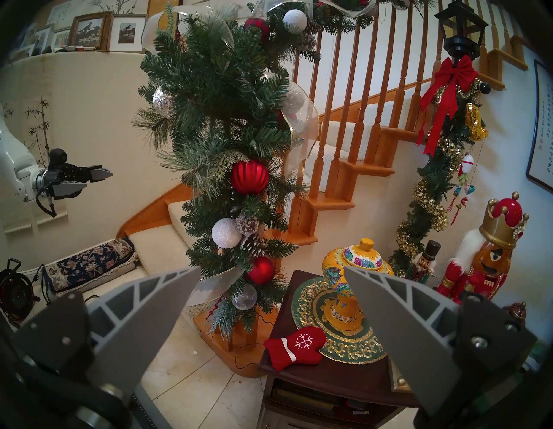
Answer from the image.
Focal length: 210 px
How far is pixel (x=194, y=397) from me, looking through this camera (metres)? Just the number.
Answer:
0.789
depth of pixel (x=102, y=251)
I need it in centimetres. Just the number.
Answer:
140.7
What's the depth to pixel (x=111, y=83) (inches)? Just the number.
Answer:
46.4
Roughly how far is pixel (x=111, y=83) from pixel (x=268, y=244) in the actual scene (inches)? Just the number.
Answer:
61.0
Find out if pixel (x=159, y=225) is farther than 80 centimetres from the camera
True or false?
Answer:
True
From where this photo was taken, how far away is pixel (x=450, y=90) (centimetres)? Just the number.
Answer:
66.4
